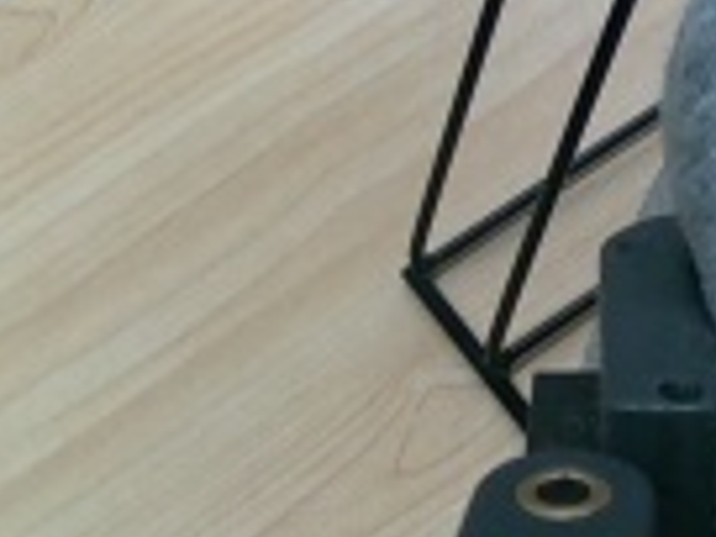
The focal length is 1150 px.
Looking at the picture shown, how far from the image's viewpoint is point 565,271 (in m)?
0.253

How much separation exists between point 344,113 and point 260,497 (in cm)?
9.9

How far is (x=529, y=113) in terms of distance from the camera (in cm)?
27.9

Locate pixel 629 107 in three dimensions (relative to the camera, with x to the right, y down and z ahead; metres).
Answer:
(0.066, -0.039, 0.272)

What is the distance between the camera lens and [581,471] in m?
0.072

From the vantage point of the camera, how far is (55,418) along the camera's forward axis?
0.268 metres

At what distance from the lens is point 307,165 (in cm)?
28.7

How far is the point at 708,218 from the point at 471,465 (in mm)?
154

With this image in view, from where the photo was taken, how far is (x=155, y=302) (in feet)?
0.910

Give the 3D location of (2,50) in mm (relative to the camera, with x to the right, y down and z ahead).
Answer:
(-92, -59, 330)

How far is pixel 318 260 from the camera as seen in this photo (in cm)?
27.2

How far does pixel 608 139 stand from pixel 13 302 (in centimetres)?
14.3

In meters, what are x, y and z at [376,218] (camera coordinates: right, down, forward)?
(0.006, -0.012, 0.274)

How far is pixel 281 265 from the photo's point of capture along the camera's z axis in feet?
0.899

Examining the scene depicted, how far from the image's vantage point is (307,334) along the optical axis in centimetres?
26.3
